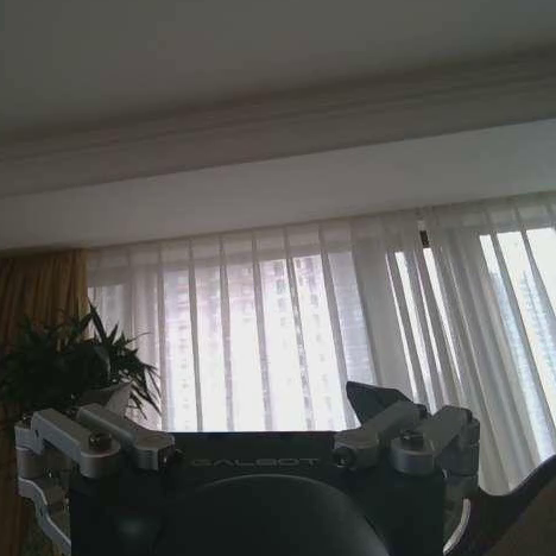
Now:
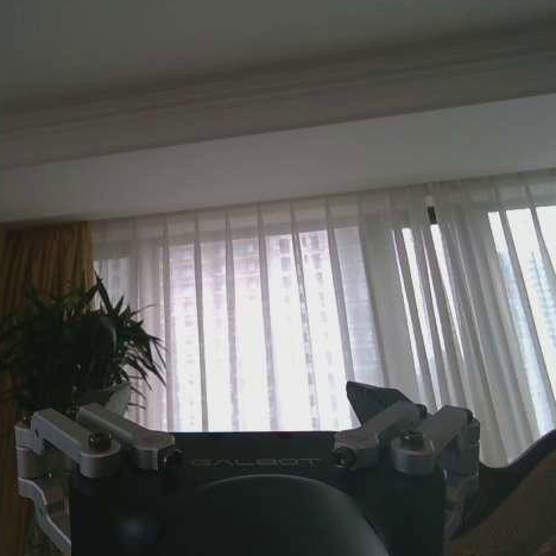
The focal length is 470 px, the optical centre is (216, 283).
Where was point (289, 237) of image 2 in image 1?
[283, 261]
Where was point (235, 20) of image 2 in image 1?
[226, 52]
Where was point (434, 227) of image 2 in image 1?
[427, 250]
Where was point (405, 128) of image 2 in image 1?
[395, 154]
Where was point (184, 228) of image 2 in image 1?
[179, 254]
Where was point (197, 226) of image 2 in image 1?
[192, 252]
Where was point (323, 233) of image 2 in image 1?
[317, 257]
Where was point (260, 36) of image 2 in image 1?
[251, 66]
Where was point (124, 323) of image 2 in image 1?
[118, 352]
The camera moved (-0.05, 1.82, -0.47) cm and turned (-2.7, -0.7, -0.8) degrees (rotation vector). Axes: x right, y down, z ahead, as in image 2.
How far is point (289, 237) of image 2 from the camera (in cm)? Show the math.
In image 1: (283, 261)
Lens distortion: small
Corrected for the turn = (283, 261) rotated by (2.7, 0.7, 0.8) degrees = (290, 240)
Shift in y = 240 - 237 = 3 px, too small to triangulate
Depth by eye ≈ 268.2 cm
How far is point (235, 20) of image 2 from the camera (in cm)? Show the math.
In image 1: (226, 52)
Lens distortion: small
Corrected for the turn = (226, 52) rotated by (2.7, 0.7, 0.8) degrees = (236, 24)
Shift in y = 24 - 20 = 4 px, too small to triangulate
Depth by eye ≈ 162.1 cm
